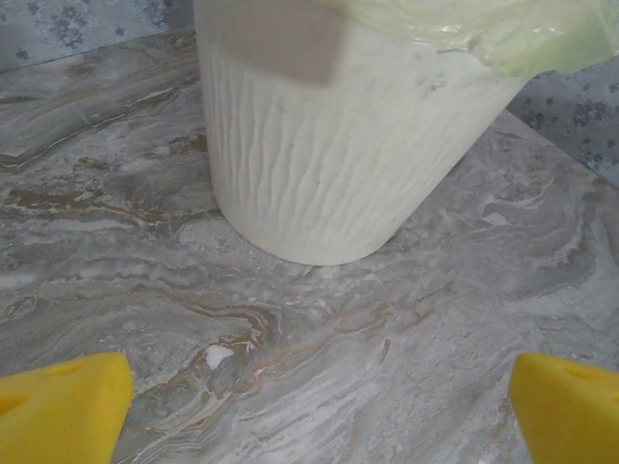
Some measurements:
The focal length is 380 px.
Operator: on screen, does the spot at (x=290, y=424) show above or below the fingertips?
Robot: Below
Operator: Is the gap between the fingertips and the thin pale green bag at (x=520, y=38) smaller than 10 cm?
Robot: No
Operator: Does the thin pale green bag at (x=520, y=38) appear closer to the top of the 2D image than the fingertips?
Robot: Yes
